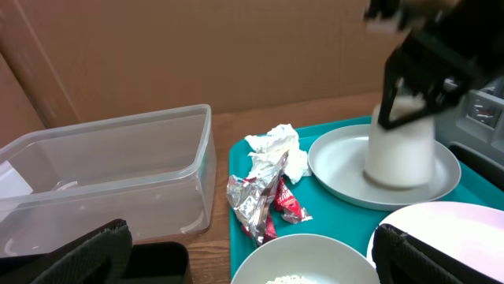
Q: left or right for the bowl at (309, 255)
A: Right.
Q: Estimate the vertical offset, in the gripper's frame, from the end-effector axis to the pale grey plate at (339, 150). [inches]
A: Down: 4.6 in.
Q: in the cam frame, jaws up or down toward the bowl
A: Down.
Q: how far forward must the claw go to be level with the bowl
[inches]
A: 3.5 in.
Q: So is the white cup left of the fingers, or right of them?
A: Right.
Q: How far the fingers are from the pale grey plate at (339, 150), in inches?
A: 13.3 in.
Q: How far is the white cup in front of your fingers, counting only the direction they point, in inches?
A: 7.1 in.
